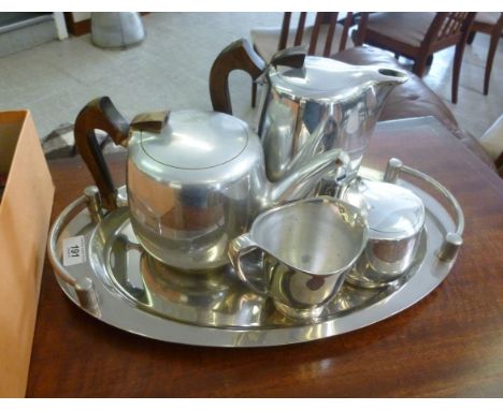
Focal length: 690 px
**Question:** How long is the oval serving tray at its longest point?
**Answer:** 429 millimetres

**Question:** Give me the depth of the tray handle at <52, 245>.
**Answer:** 770 millimetres

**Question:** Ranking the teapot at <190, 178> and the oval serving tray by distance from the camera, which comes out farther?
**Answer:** the oval serving tray

